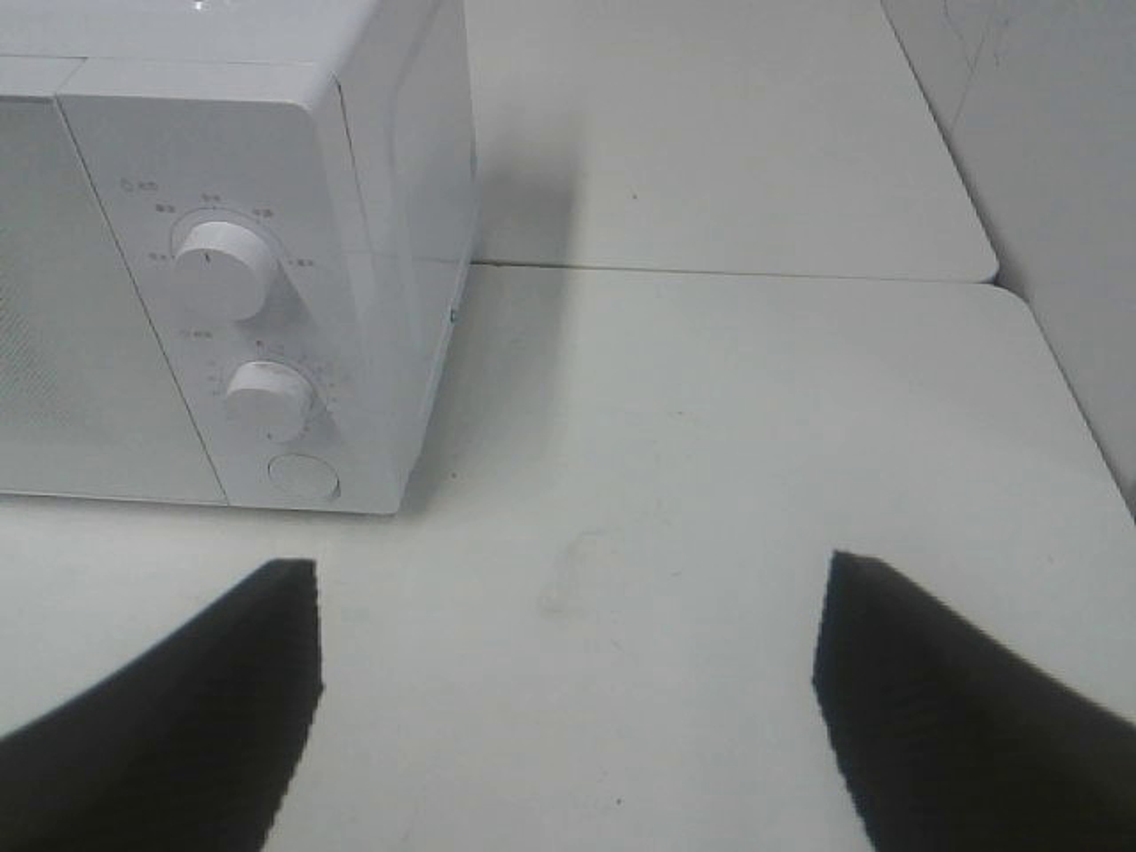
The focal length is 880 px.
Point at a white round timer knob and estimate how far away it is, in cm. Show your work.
Pixel: (270, 398)
Endpoints: (230, 380), (308, 419)
Size in pixels = sqrt((308 - 230)**2 + (419 - 380)**2) = 87 px
Real size ~ 3.7 cm
Depth = focal length * real size / size in pixels = 880 * 3.7 / 87 = 37.4 cm
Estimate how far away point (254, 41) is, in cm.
34.2
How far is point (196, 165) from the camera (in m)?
0.332
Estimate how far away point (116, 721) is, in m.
0.078
